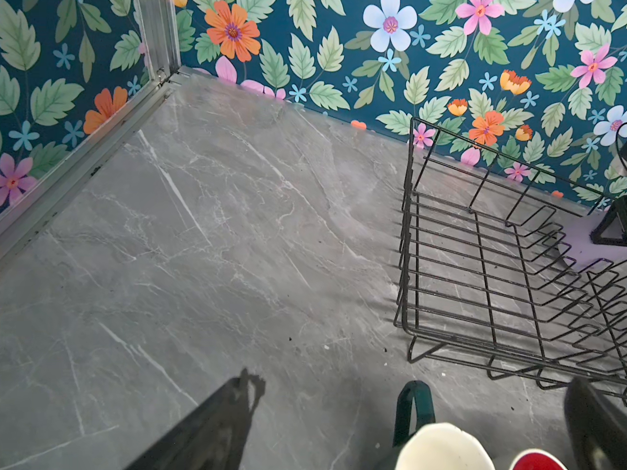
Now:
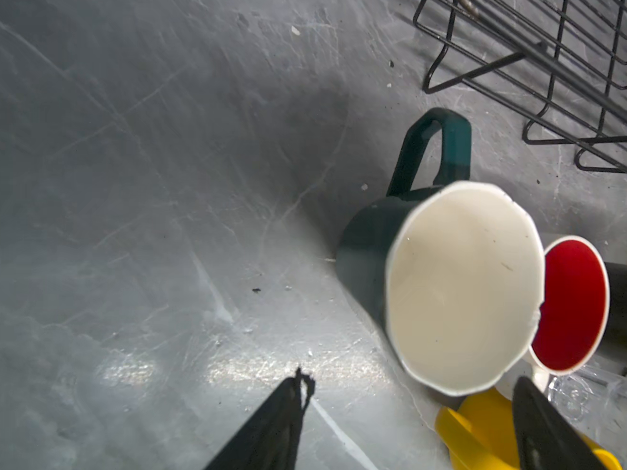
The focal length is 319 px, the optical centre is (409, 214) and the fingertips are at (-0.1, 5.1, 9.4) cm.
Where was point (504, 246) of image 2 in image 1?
[472, 467]
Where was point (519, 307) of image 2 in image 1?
out of view
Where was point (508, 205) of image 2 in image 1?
[461, 435]
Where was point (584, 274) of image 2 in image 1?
out of view
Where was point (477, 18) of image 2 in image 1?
[419, 332]
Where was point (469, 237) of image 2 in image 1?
[451, 465]
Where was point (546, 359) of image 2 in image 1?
out of view
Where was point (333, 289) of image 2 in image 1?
out of view
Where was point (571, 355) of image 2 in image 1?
out of view
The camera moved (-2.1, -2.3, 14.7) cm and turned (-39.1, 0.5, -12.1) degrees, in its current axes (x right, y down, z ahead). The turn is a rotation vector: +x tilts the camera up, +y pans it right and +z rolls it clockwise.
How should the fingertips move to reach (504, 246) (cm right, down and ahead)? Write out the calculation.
In image 1: (472, 467)
Lens distortion: small, but non-square pixels can throw off triangulation
Estimated depth ≈ 16.4 cm
Right of the camera = (x − centre x) × depth / focal length = (504 − 409) × 16.4 / 319 = 4.9 cm
Down from the camera = (y − centre y) × depth / focal length = (246 − 214) × 16.4 / 319 = 1.6 cm
From the fingertips = (right, down, depth) − fingertips = (4.9, 1.6, 16.4) − (-0.1, 5.1, 9.4) = (5.0, -3.5, 7.0) cm
If I closed now, would that point be between the fingertips? no
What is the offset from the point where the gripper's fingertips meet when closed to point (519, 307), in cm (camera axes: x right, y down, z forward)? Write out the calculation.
In image 1: out of view, so can't triangulate
Estimated depth ≈ 15.6 cm
Right of the camera ≈ 5.4 cm
Down from the camera ≈ 4.2 cm
From the fingertips = (right, down, depth) − fingertips = (5.4, 4.2, 15.6) − (-0.1, 5.1, 9.4) = (5.5, -0.9, 6.2) cm
If I closed now, would that point be between the fingertips? no
